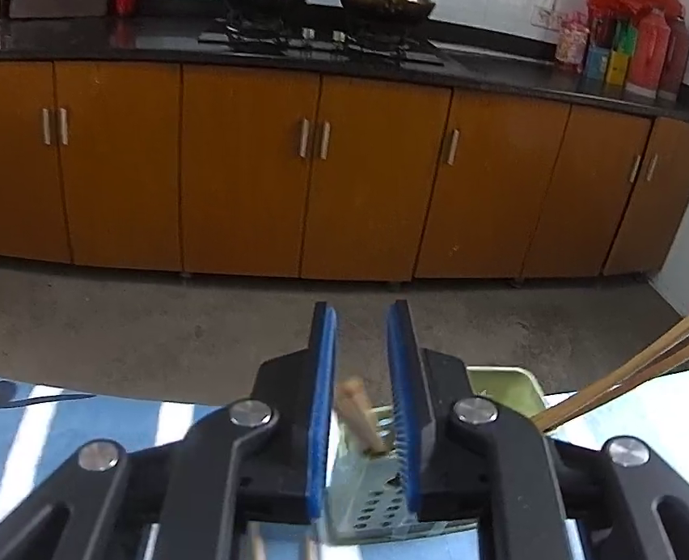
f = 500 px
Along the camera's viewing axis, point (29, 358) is 47 in out.
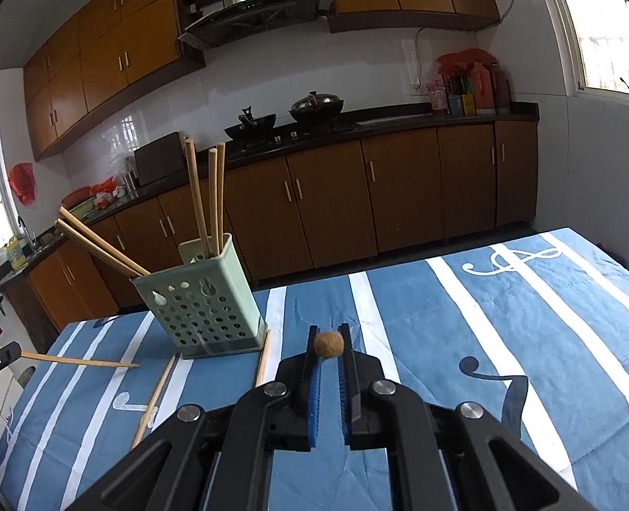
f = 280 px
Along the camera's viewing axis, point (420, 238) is 61 in out.
